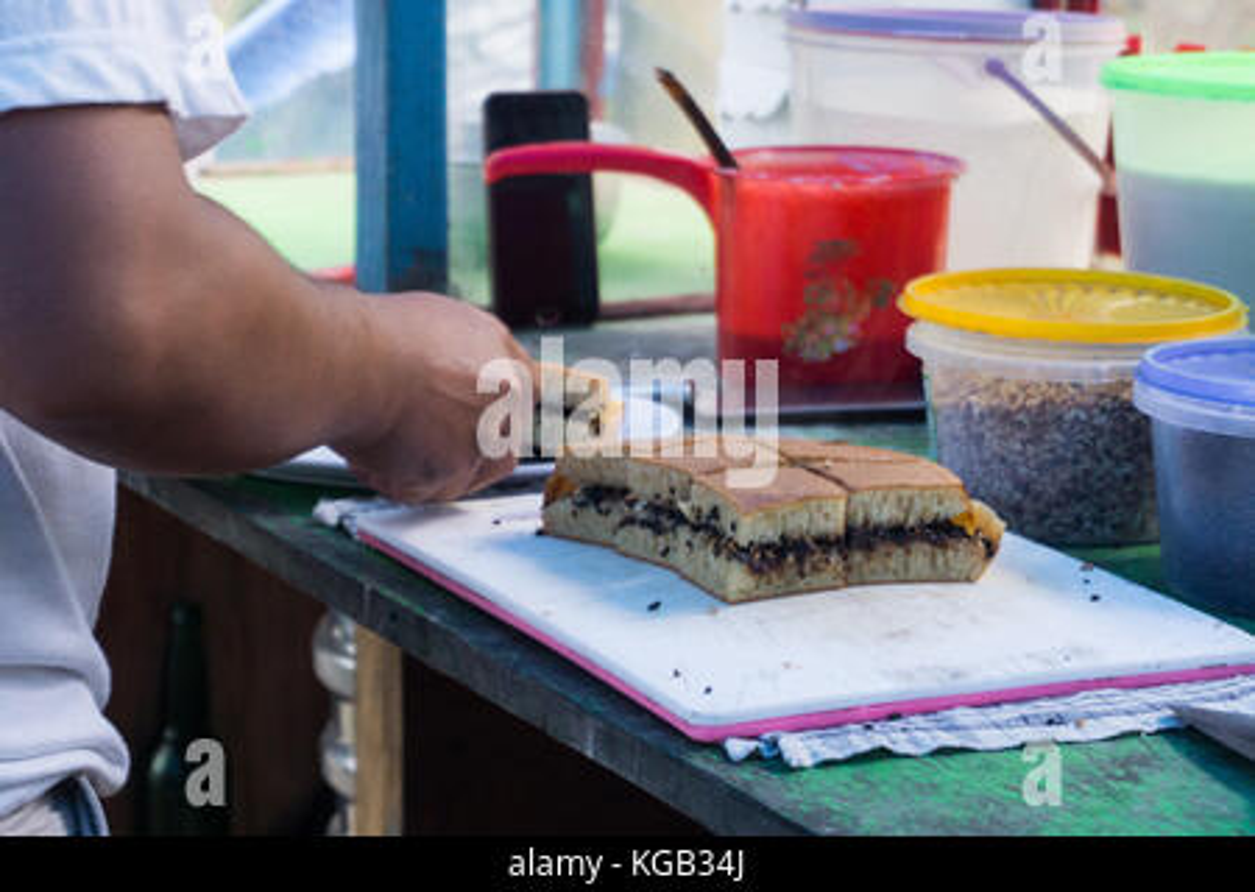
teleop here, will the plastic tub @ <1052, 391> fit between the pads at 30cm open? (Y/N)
Y
